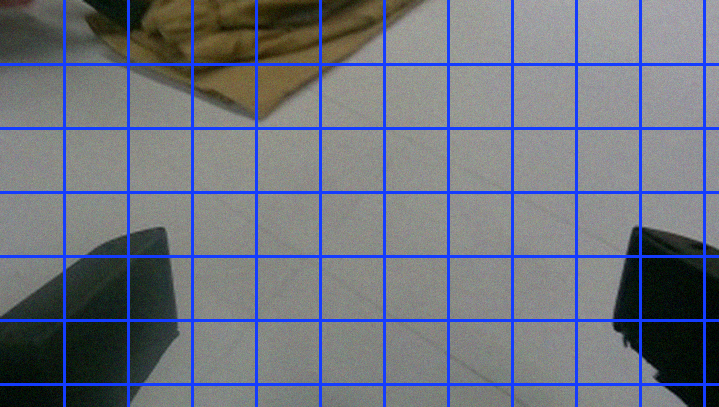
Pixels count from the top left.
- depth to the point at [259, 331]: 0.195m
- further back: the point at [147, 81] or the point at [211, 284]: the point at [147, 81]
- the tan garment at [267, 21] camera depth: 0.281m
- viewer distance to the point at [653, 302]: 0.082m
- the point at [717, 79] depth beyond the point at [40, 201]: 0.060m
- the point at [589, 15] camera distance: 0.324m
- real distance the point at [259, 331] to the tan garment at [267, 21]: 0.190m
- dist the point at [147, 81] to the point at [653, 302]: 0.288m
